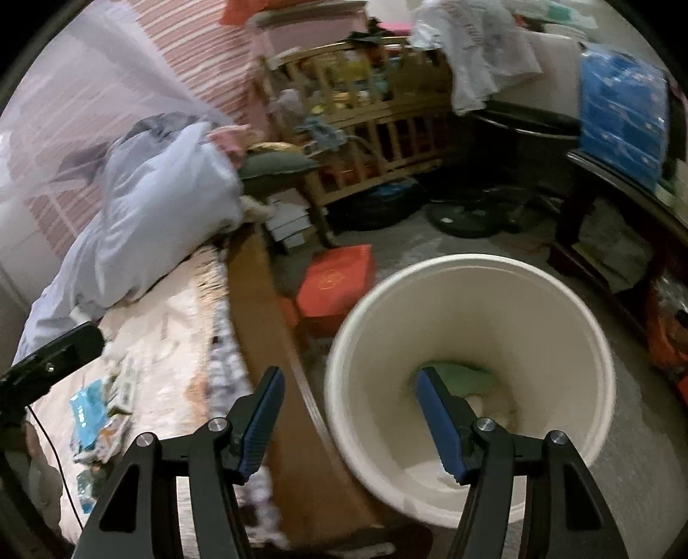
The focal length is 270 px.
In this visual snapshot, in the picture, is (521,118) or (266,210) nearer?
(266,210)

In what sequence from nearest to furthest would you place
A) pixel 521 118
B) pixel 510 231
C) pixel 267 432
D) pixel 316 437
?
1. pixel 267 432
2. pixel 316 437
3. pixel 521 118
4. pixel 510 231

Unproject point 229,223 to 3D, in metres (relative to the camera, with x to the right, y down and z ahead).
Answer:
(-0.202, -0.139, 0.412)

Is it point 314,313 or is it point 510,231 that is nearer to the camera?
point 314,313

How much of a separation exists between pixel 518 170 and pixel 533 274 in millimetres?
1105

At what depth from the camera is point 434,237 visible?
3.357 feet

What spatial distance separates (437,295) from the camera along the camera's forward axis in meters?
0.30

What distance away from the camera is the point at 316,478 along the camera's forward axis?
166 mm

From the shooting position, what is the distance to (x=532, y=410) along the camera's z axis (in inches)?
10.97

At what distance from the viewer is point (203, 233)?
389 mm

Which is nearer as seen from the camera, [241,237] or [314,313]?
[241,237]

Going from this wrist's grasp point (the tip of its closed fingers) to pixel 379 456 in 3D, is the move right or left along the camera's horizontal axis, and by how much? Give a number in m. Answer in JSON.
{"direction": "right", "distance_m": 0.026}

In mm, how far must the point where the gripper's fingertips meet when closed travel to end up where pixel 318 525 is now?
122

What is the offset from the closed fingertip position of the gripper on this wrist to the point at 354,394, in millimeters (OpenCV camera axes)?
(7, 46, 106)

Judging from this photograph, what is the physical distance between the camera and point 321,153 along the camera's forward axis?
2.826 ft

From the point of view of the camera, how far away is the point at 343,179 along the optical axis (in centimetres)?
97.5

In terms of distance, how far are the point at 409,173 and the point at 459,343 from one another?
3.014ft

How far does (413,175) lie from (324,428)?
1.12m

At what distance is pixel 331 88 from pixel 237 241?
709mm

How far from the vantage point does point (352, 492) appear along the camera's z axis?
0.15 m

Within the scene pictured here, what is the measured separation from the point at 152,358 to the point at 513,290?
49.6cm

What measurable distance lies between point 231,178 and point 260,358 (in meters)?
0.30

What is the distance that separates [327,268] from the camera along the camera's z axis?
88.4 cm

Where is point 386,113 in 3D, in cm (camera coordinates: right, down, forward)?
(15.2, -72.9, 81.7)

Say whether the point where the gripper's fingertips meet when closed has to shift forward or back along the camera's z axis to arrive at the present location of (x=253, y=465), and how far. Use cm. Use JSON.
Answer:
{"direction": "back", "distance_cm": 6.0}

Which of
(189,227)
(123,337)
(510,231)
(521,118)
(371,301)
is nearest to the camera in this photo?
(371,301)

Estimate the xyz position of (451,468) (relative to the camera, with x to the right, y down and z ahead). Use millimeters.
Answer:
(33, 51, 67)
